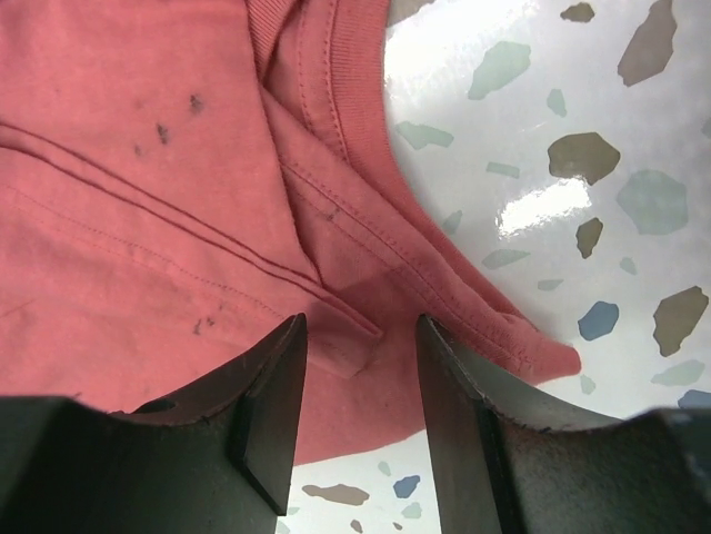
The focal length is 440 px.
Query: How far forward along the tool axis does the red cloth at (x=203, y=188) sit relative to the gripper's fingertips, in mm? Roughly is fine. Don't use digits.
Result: thirty-three millimetres
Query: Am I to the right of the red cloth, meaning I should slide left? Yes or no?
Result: yes
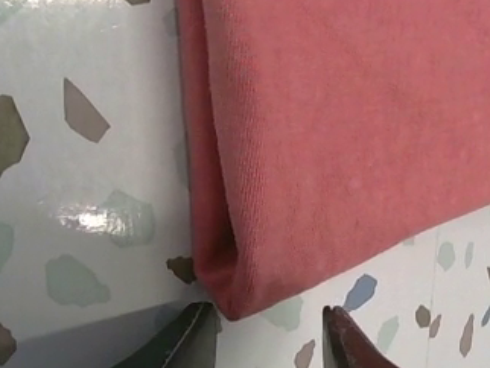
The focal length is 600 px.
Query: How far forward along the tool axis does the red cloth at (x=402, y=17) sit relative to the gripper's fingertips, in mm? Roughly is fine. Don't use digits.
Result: sixty-three millimetres
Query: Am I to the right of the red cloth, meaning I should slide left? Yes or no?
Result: no
